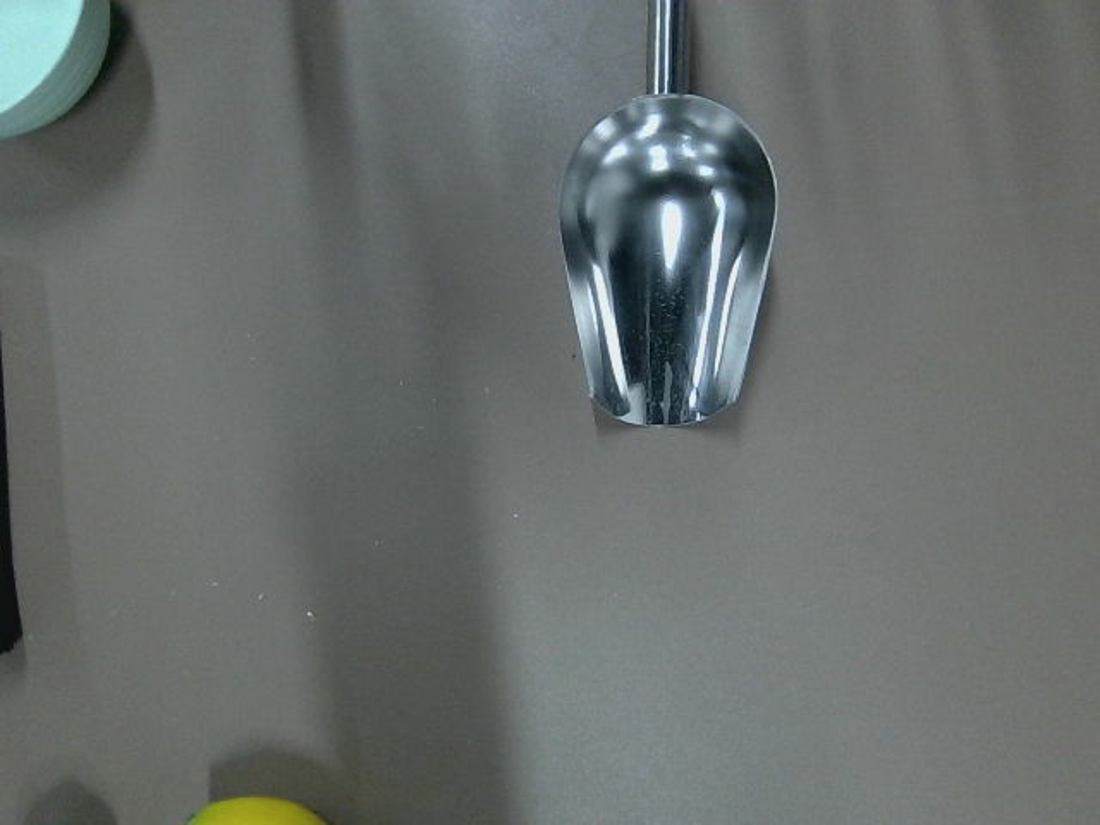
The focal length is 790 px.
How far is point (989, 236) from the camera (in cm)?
38.0
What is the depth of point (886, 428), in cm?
38.0
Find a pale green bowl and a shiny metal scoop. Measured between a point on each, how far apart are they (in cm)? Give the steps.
Pale green bowl: at (66, 35), depth: about 36.5 cm
Shiny metal scoop: at (671, 181), depth: about 35.3 cm
Difference across the image: about 28.6 cm
Depth difference = 36.5 - 35.3 = 1.2 cm
Straight-line distance = sqrt(difference across the image^2 + depth difference^2) = sqrt(28.6^2 + 1.2^2) = 28.6 cm
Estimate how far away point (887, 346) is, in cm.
38.1
